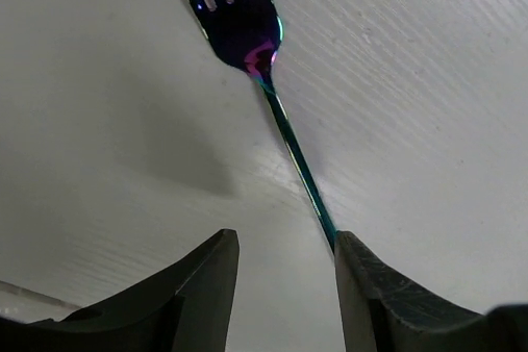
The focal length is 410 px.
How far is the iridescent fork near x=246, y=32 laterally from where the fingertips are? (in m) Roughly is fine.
Left: 0.01m

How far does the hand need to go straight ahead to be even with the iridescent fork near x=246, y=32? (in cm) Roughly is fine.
Around 4cm

